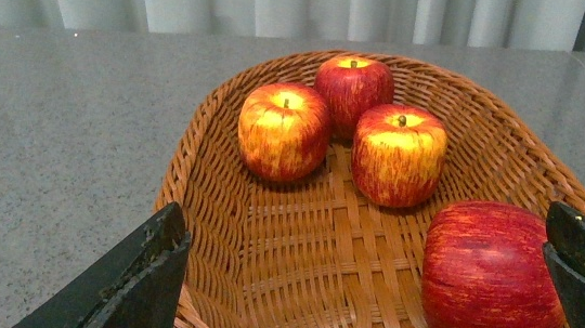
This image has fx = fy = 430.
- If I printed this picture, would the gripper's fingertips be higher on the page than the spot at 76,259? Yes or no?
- Yes.
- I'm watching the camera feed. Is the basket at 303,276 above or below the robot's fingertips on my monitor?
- In the photo, the basket at 303,276 is below the robot's fingertips.
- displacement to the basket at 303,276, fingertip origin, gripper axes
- 1.8 cm left, 13.9 cm down and 9.6 cm forward, gripper frame.
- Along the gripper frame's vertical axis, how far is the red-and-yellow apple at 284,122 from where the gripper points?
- The up/down move of the end effector in its own frame that lines it up with the red-and-yellow apple at 284,122 is 8.0 cm down.
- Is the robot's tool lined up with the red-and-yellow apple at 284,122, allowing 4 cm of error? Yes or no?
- No
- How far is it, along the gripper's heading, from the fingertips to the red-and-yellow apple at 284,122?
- 17.5 cm forward.
